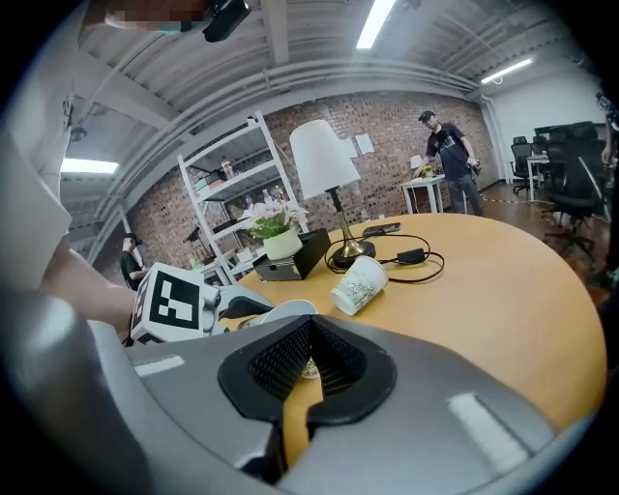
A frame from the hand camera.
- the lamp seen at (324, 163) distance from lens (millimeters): 295
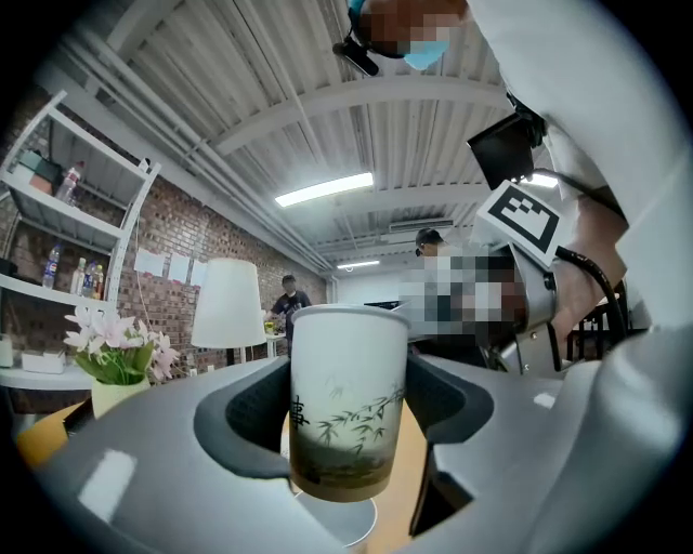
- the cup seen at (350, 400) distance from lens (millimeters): 66
